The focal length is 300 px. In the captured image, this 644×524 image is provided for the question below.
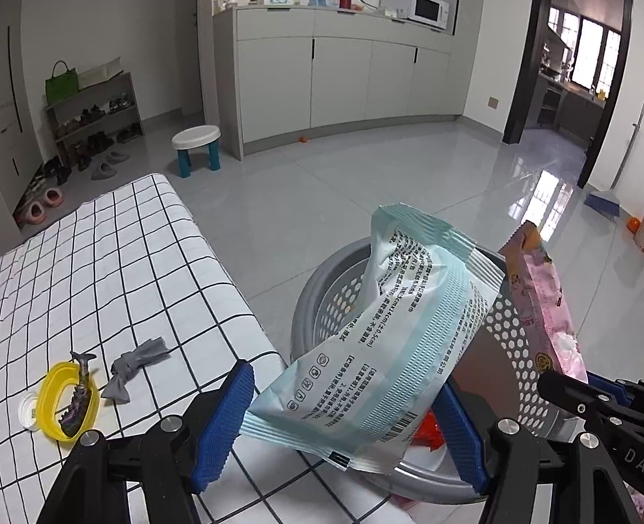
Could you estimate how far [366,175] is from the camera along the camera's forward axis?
4.584 feet

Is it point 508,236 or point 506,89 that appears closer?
point 508,236

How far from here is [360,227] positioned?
1092mm

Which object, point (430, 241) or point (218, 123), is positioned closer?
point (430, 241)

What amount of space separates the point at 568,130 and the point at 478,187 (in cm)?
395.4

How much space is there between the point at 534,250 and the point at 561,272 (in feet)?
3.762

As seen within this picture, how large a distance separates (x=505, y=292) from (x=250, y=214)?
1.014 meters

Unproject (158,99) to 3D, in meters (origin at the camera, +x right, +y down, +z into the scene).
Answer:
(-1.504, -1.504, 2.193)

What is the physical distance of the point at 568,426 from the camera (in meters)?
0.144

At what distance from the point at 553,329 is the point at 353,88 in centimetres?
183.5

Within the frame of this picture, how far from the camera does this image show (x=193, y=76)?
88.65 inches

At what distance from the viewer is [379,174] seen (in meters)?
1.411

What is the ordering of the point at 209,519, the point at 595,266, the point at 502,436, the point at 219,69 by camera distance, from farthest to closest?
1. the point at 219,69
2. the point at 595,266
3. the point at 209,519
4. the point at 502,436

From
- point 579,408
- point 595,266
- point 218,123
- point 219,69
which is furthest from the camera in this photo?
point 218,123

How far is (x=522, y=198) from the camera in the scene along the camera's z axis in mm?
1377

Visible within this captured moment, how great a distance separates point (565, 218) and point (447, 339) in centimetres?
178.3

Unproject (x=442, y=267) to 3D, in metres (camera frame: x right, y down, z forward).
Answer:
(0.045, 0.002, 0.107)

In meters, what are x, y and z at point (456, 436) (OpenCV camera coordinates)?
(0.040, 0.052, 0.074)

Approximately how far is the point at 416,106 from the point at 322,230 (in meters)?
1.564

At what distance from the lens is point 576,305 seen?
0.826m

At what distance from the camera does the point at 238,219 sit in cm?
113.2

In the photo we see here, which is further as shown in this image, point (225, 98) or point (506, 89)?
point (506, 89)

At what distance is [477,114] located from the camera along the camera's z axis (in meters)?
2.220
